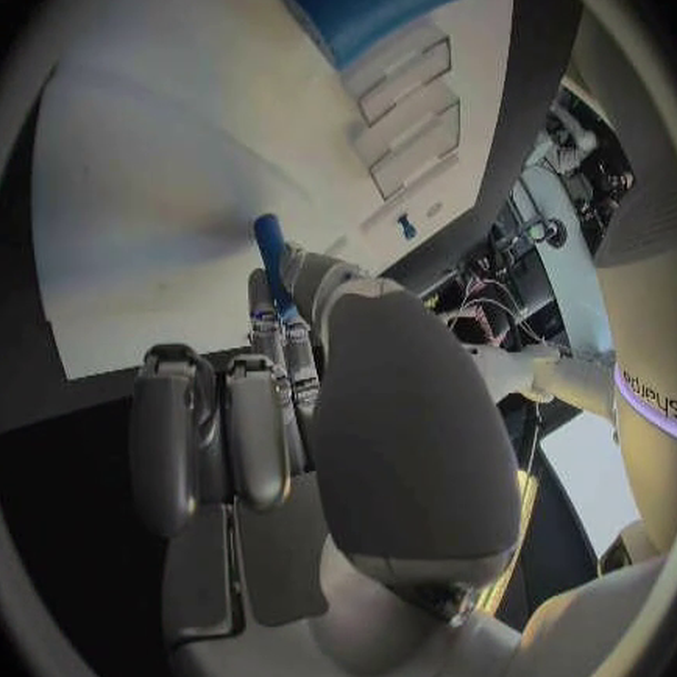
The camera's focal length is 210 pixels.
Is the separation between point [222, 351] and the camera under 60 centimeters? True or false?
true
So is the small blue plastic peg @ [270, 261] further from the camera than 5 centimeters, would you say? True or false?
true
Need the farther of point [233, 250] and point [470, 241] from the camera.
point [470, 241]
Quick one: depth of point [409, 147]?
roughly 10.6 centimeters
